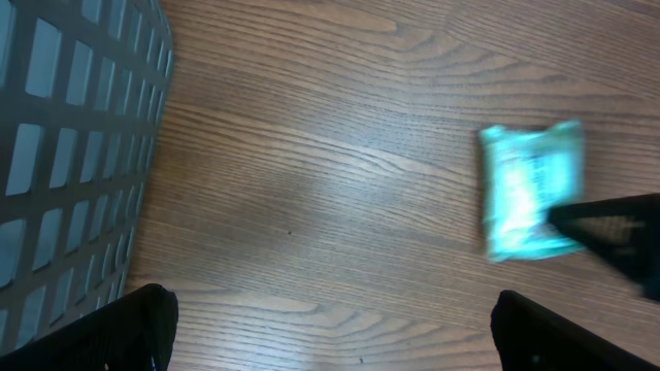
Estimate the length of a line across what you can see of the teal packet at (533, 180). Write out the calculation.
Real span ~ 12.9 cm
Edges: (531, 132), (537, 258)
Apparent span = sqrt((537 - 531)**2 + (258 - 132)**2) = 126 px
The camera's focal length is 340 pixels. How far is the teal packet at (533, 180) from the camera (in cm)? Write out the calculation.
Depth = focal length * real span / apparent span = 340 * 12.9 / 126 = 34.8 cm
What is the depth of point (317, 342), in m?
0.338
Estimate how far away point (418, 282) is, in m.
0.344
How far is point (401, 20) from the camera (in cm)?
31.8
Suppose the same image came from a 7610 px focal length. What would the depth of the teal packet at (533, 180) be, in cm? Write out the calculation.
Depth = focal length * real span / apparent span = 7610 * 12.9 / 126 = 779.1 cm
